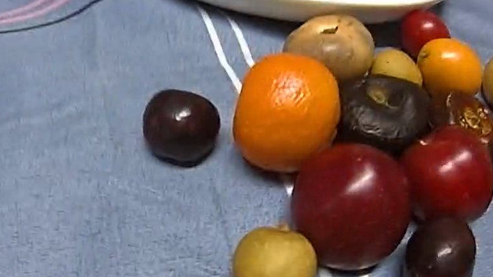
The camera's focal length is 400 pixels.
### If someone said the dark brown fruit near x=181, y=122 is to the right of the large orange near x=288, y=102 in this photo, would they be wrong?
Yes.

### The arm must reach the dark brown fruit near x=181, y=122, starting from the large orange near x=288, y=102; which direction across the image is that, left or right?
Left.

### Turn the image a quarter turn anticlockwise: which of the glossy red fruit near x=349, y=201 or the large orange near x=288, y=102 is then nearer the left-hand edge?
The large orange.

